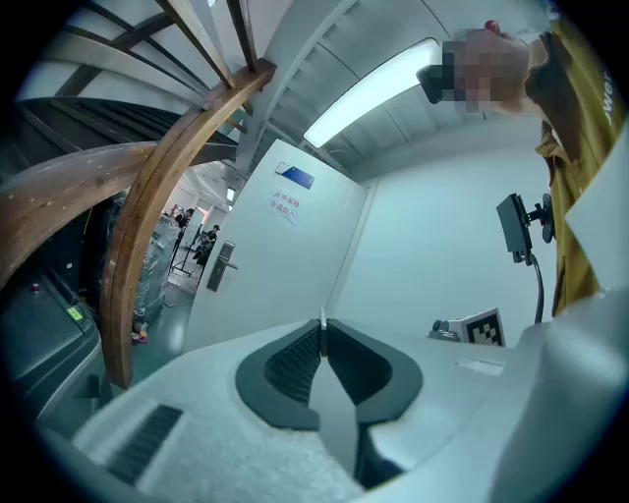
Depth reading at point x=274, y=320? Tell me briefly. -> Roughly 96.1 cm from the viewpoint.
farther from camera: point x=237, y=150 or the lock? Tell me briefly. -> Point x=237, y=150 lies farther out.
Find the depth of point x=336, y=133. Tell me briefly. -> 100.1 cm from the camera.
